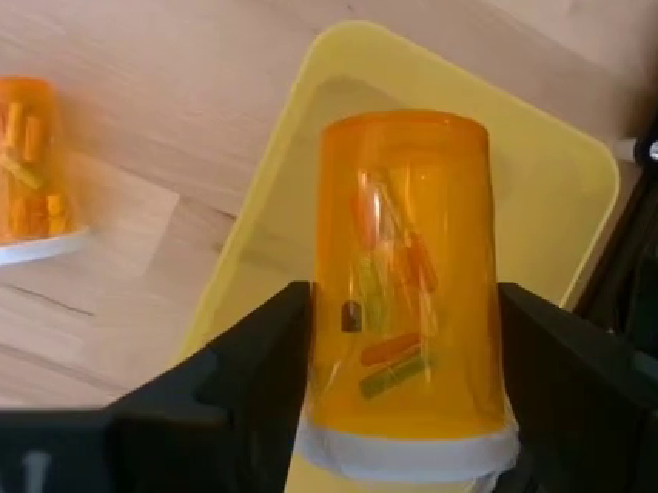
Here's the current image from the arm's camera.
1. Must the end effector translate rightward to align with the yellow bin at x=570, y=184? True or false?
true
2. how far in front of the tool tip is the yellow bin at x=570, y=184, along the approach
14 cm
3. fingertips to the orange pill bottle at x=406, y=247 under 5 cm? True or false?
true
